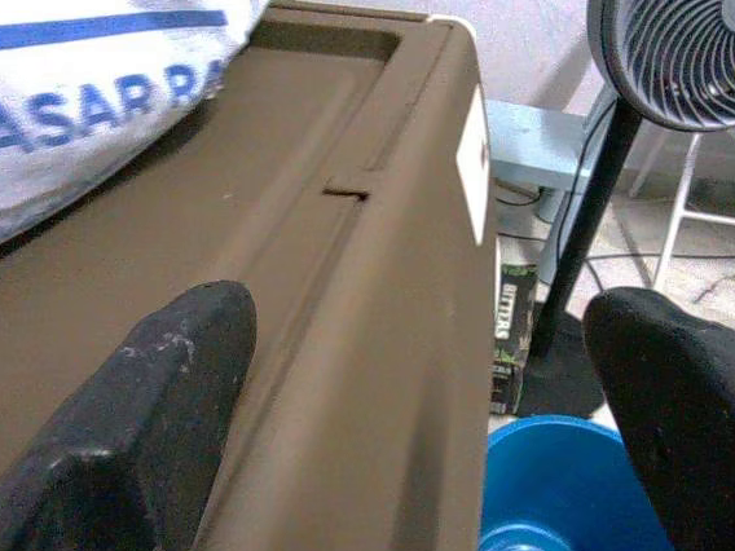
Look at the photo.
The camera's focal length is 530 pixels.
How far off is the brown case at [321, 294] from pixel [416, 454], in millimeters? It comes to 60 millimeters.
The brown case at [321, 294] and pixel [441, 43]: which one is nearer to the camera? The brown case at [321, 294] is closest.
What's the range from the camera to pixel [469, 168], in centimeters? Depth: 24.4 centimeters.
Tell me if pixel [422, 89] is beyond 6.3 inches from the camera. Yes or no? yes
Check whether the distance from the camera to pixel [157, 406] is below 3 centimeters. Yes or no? no
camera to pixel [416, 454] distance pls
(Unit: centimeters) Maybe 15.3 centimeters.
